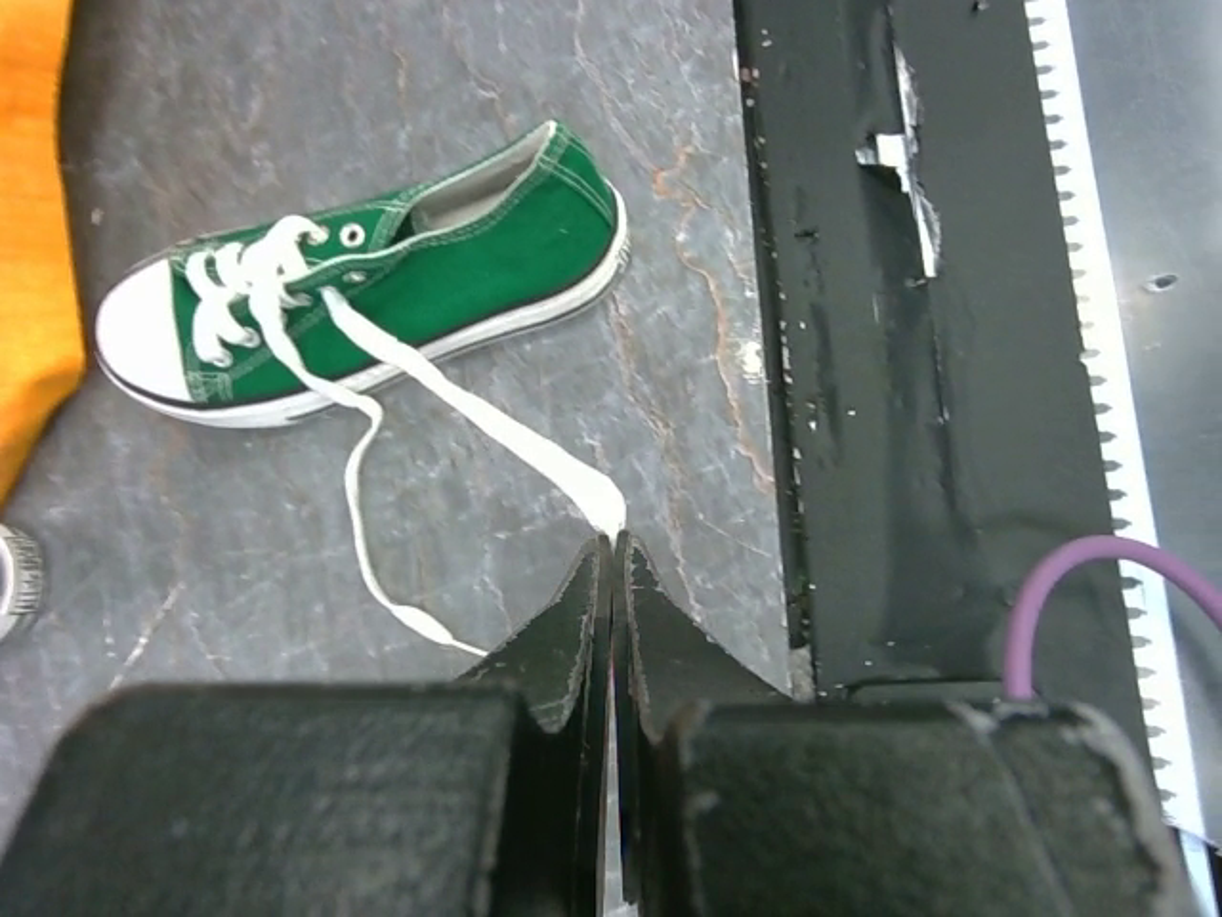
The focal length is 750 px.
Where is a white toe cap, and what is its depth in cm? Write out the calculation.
Location: (138, 333)
Edges: (129, 275), (146, 394)
Apparent span = √((146 − 129)² + (394 − 275)²) = 120 px
Actual span ≈ 5.7 cm
Depth = focal length × actual span ÷ apparent span = 750 × 5.7 ÷ 120 = 35.6 cm
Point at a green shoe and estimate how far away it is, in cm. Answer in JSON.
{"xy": [478, 256], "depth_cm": 30.4}
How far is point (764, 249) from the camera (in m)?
0.324
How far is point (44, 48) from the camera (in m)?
0.370
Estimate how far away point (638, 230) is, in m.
0.337
